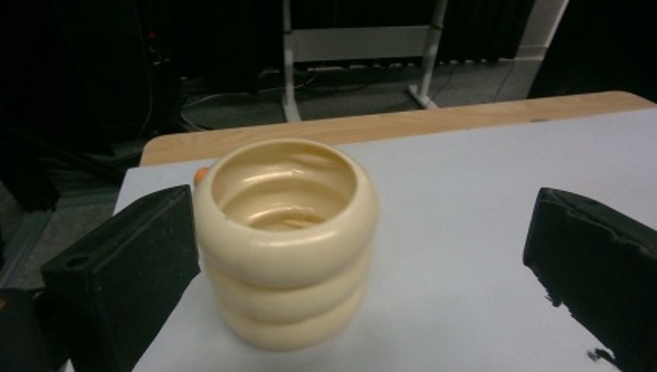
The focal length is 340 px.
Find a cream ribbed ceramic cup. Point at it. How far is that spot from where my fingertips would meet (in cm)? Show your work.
Where the fingertips would meet: at (357, 208), depth ≈ 11.4 cm
Cream ribbed ceramic cup: at (285, 202), depth ≈ 24.9 cm
Forward = object depth − fingertip depth = 24.9 − 11.4 = 13.5 cm
Right of the fingertips ≈ -4.1 cm
Down from the fingertips ≈ 0.4 cm
Straight-line distance = √(forward² + right² + down²) = √(13.5² + (-4.1)² + 0.4²) = 14.1 cm
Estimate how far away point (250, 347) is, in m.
0.211
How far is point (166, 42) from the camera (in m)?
1.590
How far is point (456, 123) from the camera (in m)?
0.481
